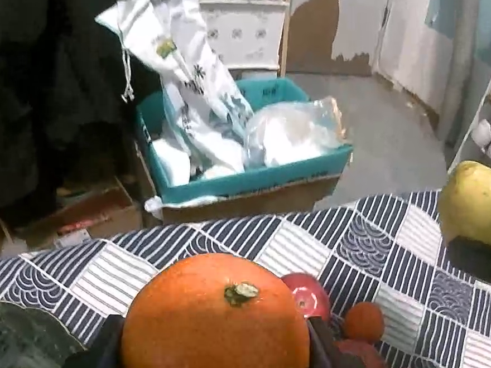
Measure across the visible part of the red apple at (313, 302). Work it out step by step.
Actual size ≈ 5.3 cm
Endpoints: (296, 272), (324, 320)
Apparent size = √((324 − 296)² + (320 − 272)²) = 56 px
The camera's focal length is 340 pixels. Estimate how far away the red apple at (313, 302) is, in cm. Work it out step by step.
Distance from the camera = focal length × actual size ÷ apparent size = 340 × 5.3 ÷ 56 = 32.2 cm
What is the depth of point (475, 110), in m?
1.10
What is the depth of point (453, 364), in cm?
31.4
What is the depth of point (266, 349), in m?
0.09
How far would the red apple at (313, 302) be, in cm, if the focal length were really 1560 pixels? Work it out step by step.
Distance from the camera = focal length × actual size ÷ apparent size = 1560 × 5.3 ÷ 56 = 147.6 cm
